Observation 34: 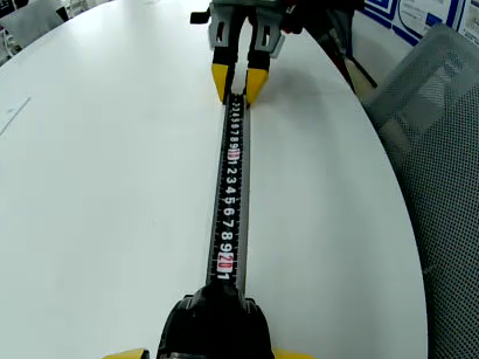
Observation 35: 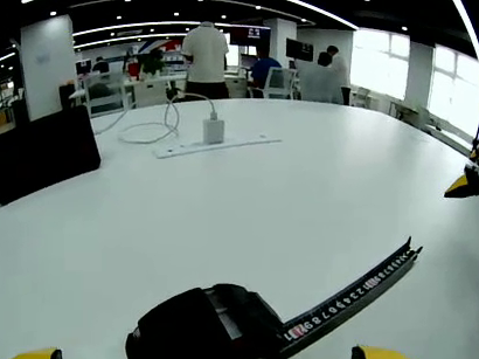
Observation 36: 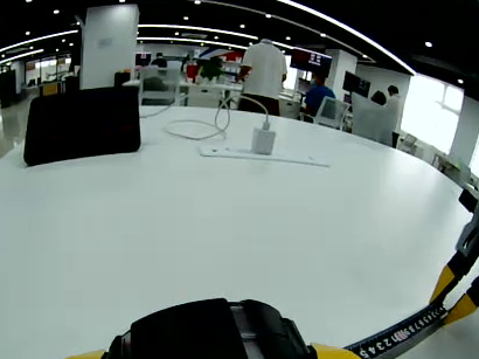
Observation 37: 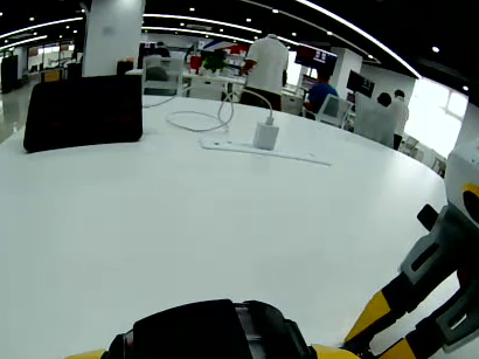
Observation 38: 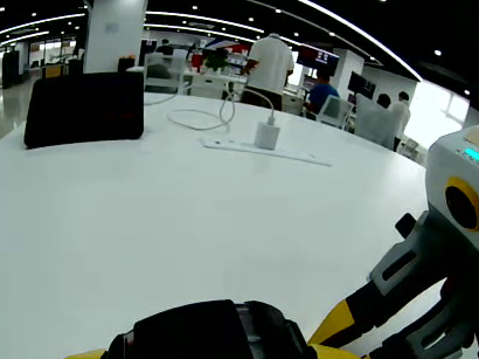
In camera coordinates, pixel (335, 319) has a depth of 5.3 in.
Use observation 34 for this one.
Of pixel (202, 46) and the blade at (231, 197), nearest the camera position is the blade at (231, 197).
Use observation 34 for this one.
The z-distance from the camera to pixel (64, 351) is 4.5 in.
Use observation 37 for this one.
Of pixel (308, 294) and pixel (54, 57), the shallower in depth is pixel (308, 294).
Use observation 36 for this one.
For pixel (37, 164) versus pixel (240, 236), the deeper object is pixel (37, 164).
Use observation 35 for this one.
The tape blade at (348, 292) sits 7.7 in from the camera.
